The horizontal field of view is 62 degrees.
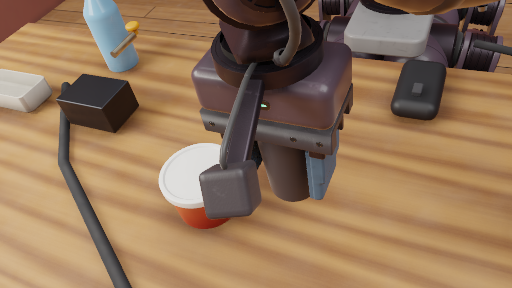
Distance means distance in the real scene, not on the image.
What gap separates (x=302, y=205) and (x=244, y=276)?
106 millimetres

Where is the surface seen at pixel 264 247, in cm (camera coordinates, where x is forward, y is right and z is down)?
(45.9, 0.9, 11.2)

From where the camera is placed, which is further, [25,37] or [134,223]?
[25,37]

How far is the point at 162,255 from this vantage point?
472 millimetres

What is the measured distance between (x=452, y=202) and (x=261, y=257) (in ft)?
0.708

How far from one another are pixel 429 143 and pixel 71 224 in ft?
1.488

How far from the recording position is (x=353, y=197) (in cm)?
48.6

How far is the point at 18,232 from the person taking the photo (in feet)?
1.733

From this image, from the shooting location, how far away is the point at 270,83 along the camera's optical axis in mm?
241

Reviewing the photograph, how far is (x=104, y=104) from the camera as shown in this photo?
59.5cm

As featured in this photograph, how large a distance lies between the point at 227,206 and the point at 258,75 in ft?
0.258

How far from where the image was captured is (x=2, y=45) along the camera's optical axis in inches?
35.18

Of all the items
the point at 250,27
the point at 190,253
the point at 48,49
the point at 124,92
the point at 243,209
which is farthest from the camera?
the point at 48,49

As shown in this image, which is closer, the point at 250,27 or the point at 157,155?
the point at 250,27

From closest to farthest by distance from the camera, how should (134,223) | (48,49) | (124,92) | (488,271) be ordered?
(488,271) < (134,223) < (124,92) < (48,49)

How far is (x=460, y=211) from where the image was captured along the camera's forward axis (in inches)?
17.81

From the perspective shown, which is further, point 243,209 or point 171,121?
point 171,121

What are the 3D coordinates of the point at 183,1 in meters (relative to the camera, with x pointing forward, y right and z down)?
(2.591, -0.443, -0.871)

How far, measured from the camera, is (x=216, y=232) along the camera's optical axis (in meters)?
0.482

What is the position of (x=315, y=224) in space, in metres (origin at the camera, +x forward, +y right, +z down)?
(0.469, 0.066, 0.089)

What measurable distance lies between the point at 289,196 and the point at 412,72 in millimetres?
325

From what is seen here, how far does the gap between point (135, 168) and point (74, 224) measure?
0.103m

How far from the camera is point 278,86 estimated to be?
0.243 m
